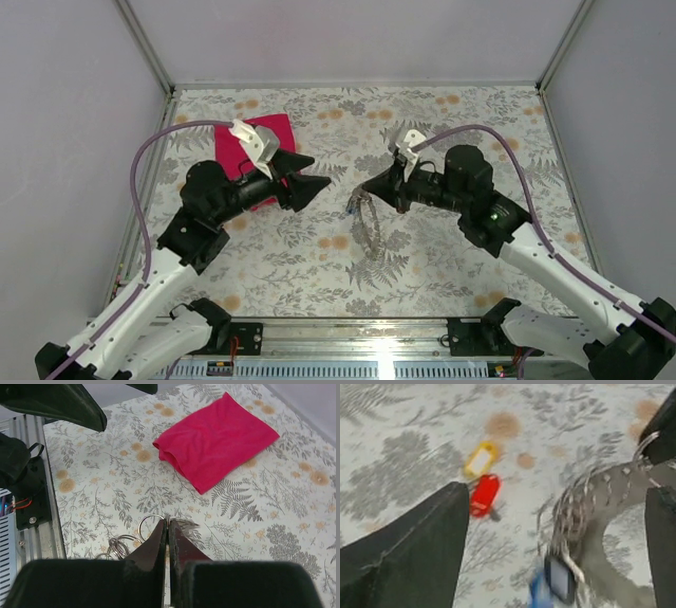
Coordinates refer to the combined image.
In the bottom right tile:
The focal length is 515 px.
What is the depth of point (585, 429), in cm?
59.6
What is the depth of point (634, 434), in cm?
60.2
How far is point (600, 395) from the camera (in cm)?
63.7
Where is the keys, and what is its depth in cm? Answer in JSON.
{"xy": [484, 492], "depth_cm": 50.6}
